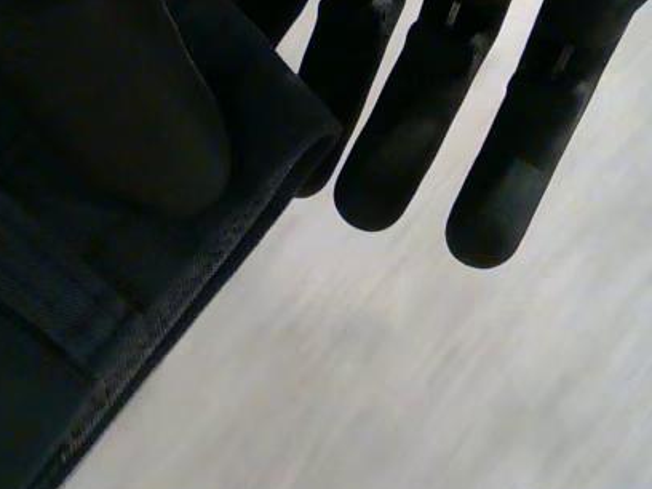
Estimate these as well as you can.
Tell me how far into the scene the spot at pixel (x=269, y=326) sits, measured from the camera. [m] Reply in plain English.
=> That's 0.536 meters.
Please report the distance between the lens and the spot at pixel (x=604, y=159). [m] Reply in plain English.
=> Somewhere near 0.677 meters.
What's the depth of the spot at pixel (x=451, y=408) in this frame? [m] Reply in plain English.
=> The camera is 0.549 meters from the spot at pixel (x=451, y=408).
